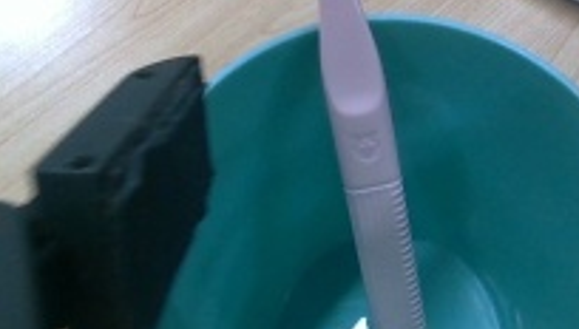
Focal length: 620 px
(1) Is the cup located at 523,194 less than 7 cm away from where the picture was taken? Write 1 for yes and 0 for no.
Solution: 0
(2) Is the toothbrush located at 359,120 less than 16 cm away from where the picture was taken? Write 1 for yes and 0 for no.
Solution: 1
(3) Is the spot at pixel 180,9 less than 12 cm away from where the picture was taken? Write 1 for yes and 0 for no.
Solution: 0
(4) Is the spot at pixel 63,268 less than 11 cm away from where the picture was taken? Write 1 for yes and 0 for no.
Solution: 1
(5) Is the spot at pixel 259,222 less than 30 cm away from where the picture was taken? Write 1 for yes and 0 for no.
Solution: 1
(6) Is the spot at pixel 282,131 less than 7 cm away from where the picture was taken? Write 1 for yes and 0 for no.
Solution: 0
